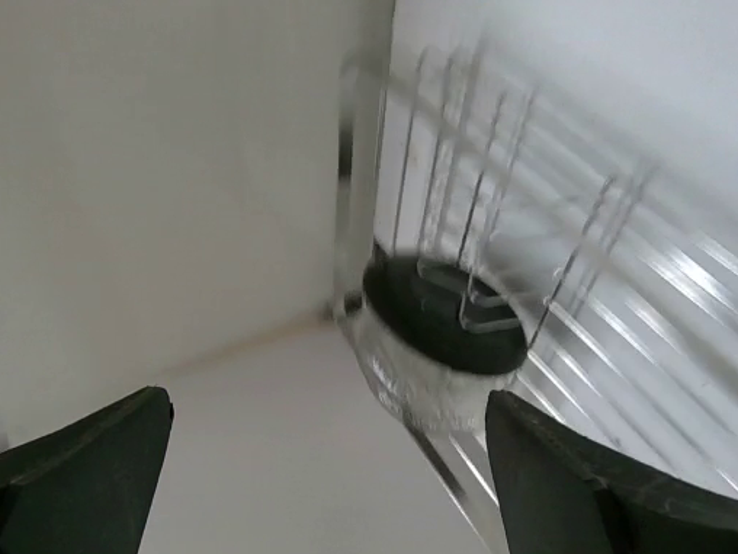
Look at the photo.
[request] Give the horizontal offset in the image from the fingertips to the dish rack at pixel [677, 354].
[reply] Right: 8.9 inches.
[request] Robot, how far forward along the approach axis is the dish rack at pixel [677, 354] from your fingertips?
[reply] 6.0 inches.
